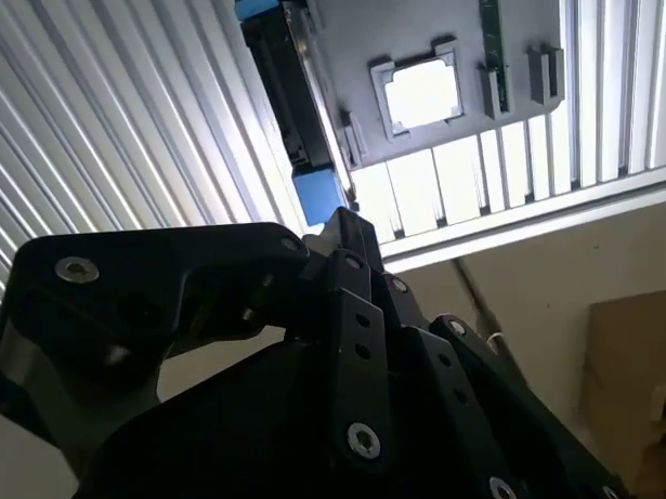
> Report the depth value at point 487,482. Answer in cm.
Roughly 6.4cm.
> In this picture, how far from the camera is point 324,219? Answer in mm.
Roughly 207mm.
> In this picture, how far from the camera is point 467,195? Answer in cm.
Roughly 37.4cm.
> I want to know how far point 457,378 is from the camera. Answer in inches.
Roughly 3.5in.
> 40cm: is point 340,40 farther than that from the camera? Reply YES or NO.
NO.
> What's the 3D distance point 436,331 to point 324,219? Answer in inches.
Roughly 4.1in.
